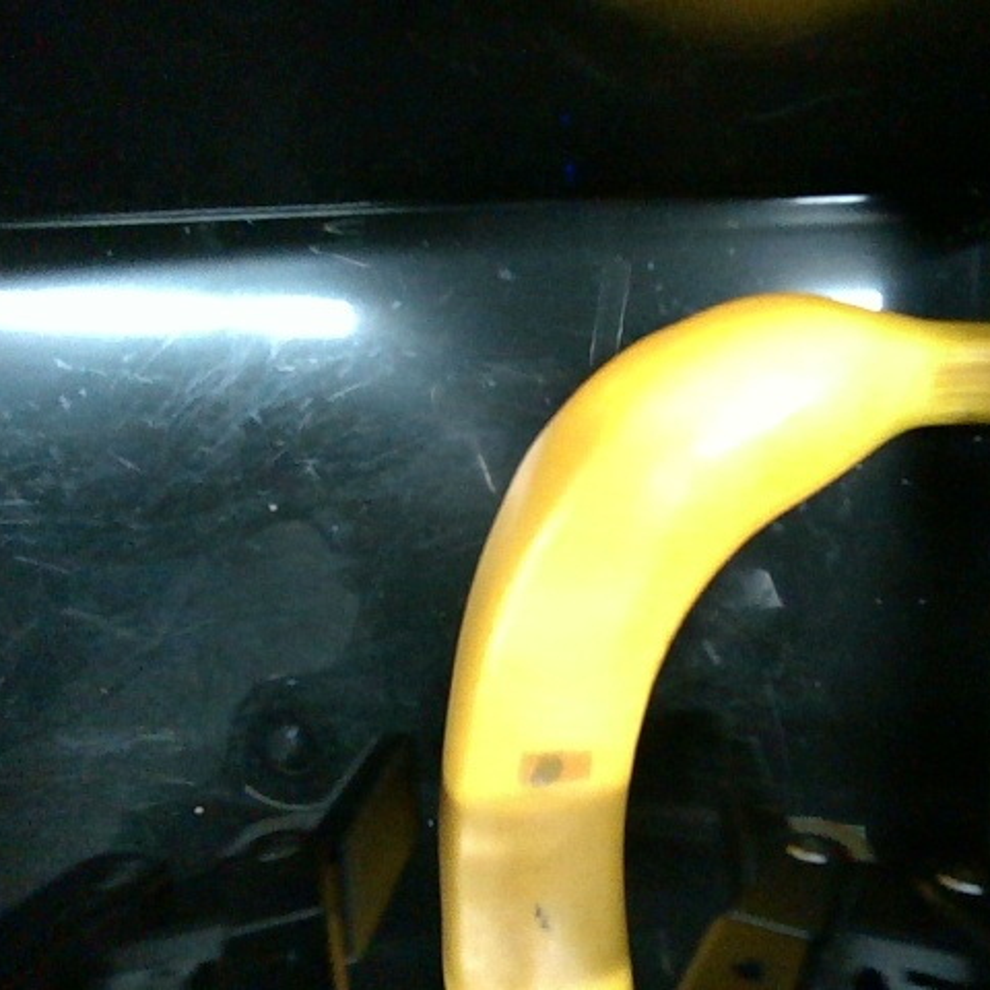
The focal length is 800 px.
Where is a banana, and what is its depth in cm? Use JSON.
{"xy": [630, 537], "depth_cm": 12.3}
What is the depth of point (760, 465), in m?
0.125
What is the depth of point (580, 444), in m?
0.125
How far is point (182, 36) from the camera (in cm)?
9.5
